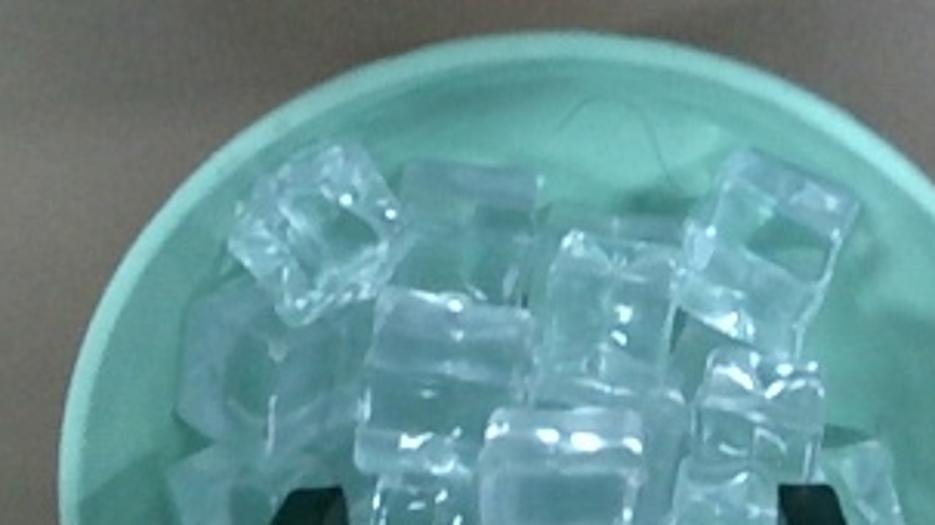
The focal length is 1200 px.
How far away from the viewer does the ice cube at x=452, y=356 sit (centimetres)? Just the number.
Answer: 18.6
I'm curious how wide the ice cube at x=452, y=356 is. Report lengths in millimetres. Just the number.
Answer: 24
